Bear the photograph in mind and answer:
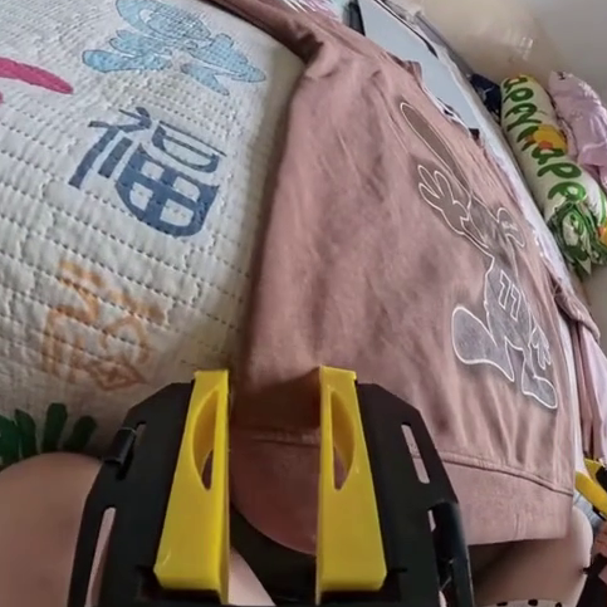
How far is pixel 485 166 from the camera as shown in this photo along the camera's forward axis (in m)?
0.73

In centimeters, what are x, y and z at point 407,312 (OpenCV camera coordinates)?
(8.4, 0.6, 28.0)

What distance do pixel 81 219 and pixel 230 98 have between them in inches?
7.49

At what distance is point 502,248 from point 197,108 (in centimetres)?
49.1

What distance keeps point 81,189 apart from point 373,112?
384 mm

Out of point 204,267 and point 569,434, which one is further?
point 569,434

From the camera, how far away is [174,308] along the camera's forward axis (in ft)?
0.60

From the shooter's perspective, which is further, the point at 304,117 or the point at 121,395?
the point at 304,117

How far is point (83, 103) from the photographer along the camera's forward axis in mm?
185

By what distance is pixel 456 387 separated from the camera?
0.29 meters

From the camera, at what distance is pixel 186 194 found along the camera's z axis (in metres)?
0.20

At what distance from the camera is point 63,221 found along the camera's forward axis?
6.02 inches

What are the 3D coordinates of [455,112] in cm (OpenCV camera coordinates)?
(36.8, -47.1, 76.2)

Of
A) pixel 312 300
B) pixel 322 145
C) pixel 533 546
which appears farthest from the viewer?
pixel 533 546

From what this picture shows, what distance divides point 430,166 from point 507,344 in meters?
0.26

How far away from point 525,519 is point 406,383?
0.26 metres

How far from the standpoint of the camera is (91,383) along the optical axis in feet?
0.59

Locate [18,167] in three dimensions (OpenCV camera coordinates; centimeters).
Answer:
(-14.4, -7.8, 14.1)

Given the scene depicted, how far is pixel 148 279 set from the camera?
17.6 cm

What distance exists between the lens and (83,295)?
160 mm

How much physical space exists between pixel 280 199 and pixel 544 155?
183.4 centimetres

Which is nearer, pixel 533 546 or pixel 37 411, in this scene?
pixel 37 411

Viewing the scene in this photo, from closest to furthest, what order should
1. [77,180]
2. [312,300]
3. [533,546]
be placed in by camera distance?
[77,180] → [312,300] → [533,546]
